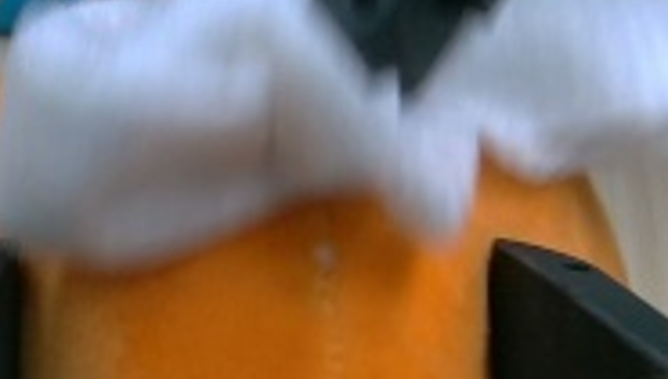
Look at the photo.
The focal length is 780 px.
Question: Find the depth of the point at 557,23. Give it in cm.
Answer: 10.7

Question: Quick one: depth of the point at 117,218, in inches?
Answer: 3.3

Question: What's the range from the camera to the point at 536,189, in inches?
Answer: 3.9

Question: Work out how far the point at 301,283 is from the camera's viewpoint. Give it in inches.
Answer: 3.1

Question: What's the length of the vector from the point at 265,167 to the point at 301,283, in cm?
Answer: 1.4

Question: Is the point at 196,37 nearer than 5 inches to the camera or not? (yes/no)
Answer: yes

